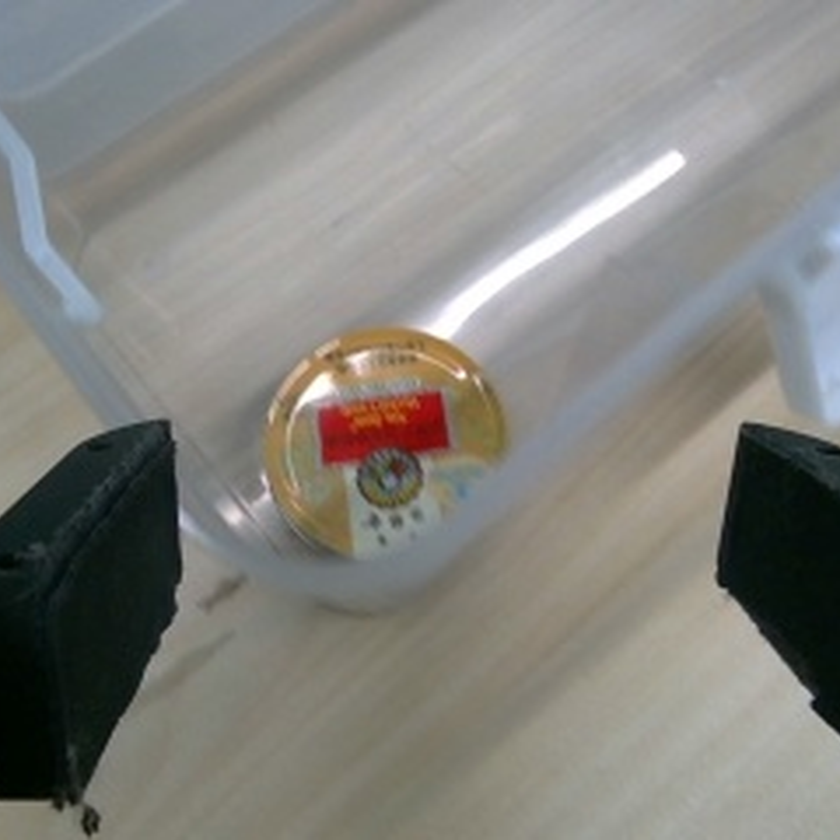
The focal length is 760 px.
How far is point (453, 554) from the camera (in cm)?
23.0
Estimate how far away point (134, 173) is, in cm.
28.4
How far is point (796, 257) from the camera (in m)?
0.16
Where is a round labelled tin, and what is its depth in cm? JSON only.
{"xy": [386, 428], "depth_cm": 21.5}
